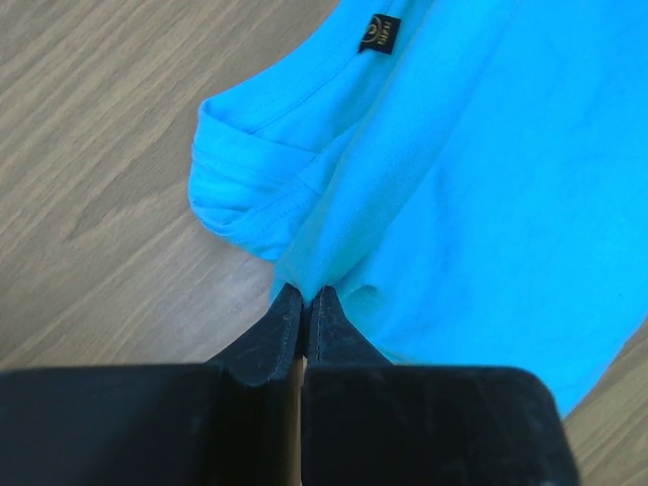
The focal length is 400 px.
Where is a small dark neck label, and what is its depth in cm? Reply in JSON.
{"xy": [381, 32], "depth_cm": 18.6}
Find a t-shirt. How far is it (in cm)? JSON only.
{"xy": [453, 179], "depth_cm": 18.0}
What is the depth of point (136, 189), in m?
0.20
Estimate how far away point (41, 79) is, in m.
0.20
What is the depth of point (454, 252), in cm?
18.3
